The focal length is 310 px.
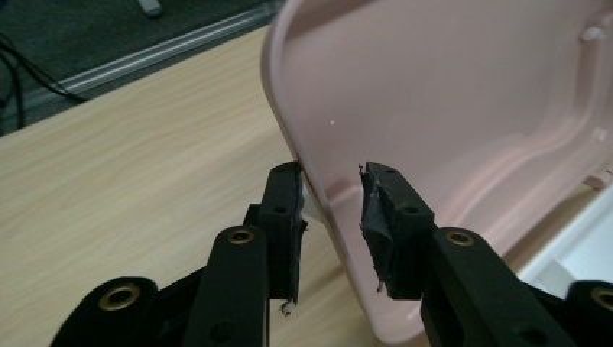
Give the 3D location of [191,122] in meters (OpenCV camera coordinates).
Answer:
(-0.130, -0.058, 0.353)

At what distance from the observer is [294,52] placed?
0.430 ft

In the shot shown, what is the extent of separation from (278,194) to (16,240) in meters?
0.333

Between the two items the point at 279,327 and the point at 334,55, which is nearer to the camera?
the point at 334,55

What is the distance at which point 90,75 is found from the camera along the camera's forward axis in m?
1.200

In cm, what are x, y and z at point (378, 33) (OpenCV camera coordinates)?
(3.6, -7.0, 15.7)

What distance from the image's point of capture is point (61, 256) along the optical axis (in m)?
0.283

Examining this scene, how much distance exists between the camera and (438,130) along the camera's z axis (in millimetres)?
195

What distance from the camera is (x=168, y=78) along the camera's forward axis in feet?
1.238

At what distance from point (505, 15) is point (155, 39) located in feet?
4.638

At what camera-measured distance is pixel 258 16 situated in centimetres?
138.3

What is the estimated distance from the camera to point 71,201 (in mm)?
306

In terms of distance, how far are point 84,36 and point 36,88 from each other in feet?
0.960

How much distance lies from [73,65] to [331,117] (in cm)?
146.7

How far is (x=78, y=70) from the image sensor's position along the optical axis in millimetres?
1213

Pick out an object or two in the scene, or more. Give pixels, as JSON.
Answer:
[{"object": "lid", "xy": [447, 123]}]

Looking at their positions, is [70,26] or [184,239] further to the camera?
[70,26]
